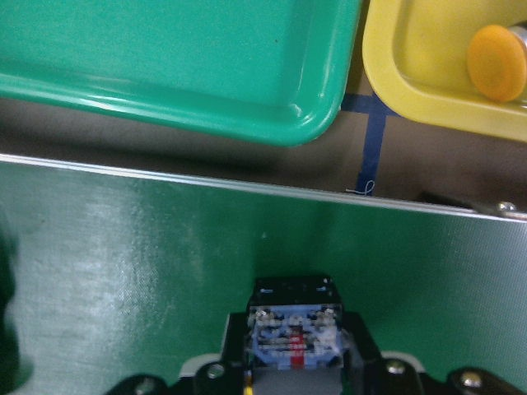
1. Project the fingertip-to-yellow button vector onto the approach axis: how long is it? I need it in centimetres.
3.9 cm
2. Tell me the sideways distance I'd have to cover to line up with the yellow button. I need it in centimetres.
right by 10.0 cm
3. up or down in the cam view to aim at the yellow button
up
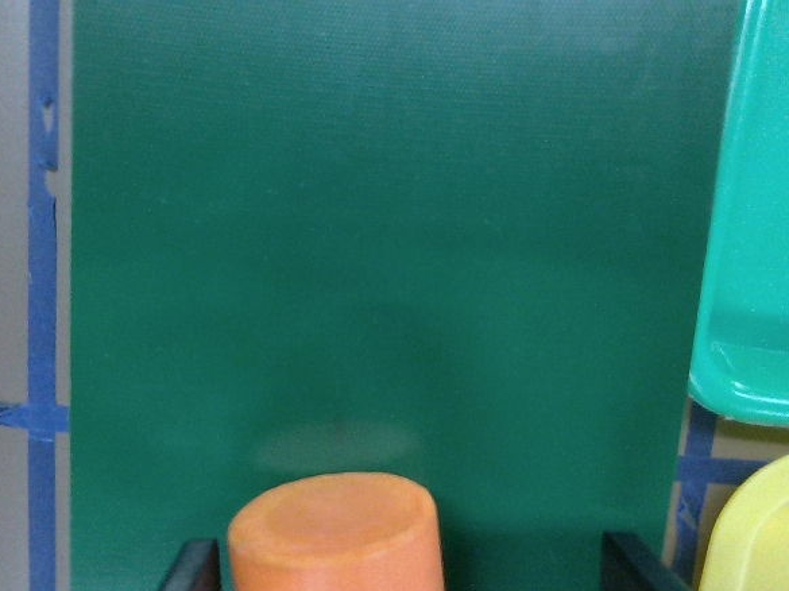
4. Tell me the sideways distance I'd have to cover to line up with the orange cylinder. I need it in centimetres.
left by 1.6 cm
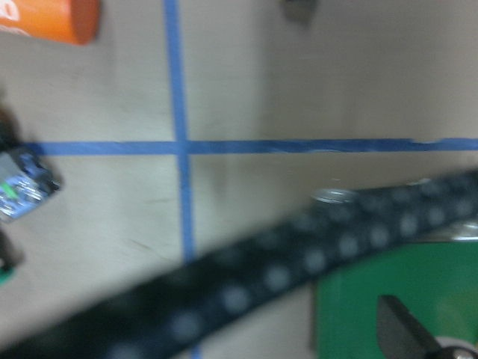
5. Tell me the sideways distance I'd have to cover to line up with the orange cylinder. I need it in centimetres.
left by 11.8 cm
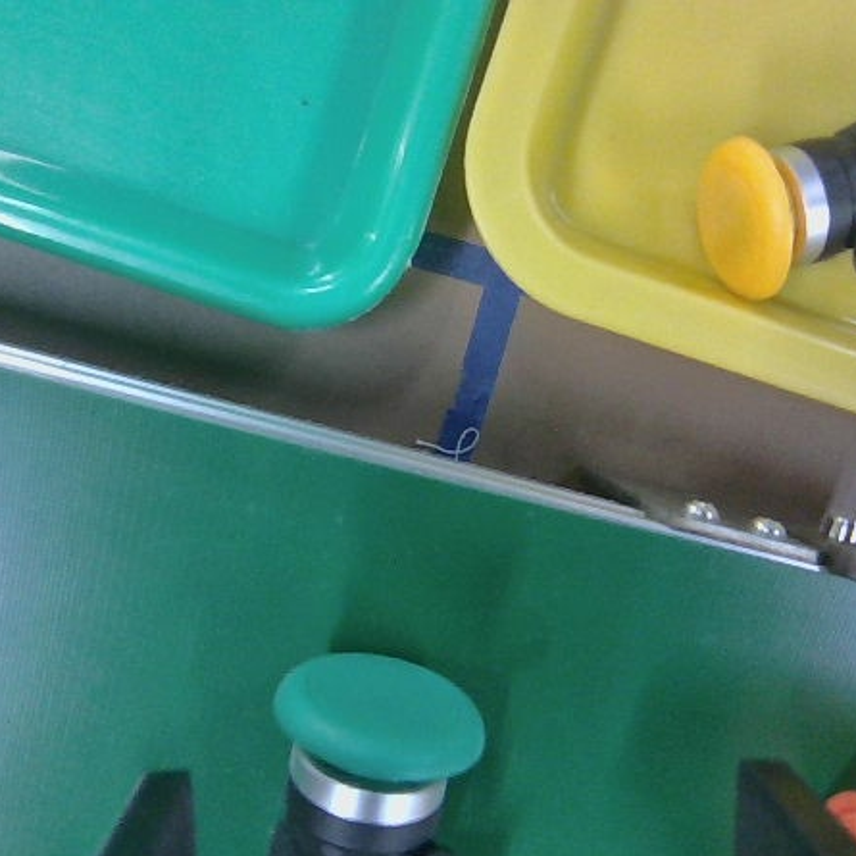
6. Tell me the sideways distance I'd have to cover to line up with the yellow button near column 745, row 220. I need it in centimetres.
right by 7.0 cm
